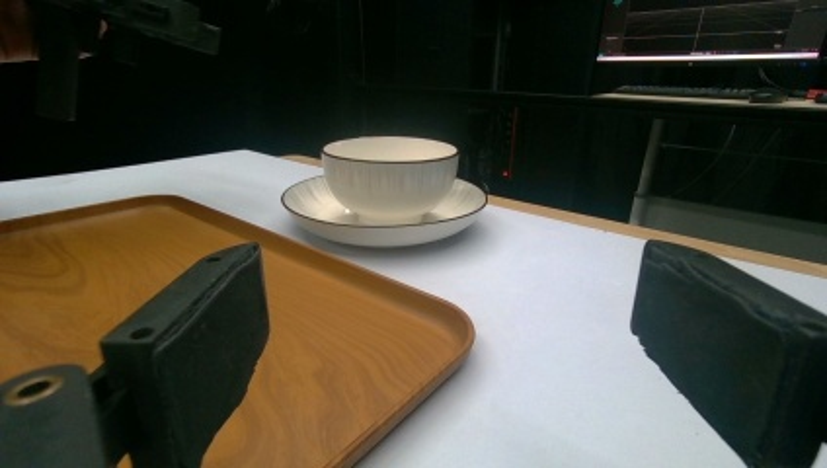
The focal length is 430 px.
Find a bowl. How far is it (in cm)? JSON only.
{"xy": [389, 172], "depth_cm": 31.4}
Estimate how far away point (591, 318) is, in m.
0.253
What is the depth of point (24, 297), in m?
0.251
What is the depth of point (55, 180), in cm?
50.1
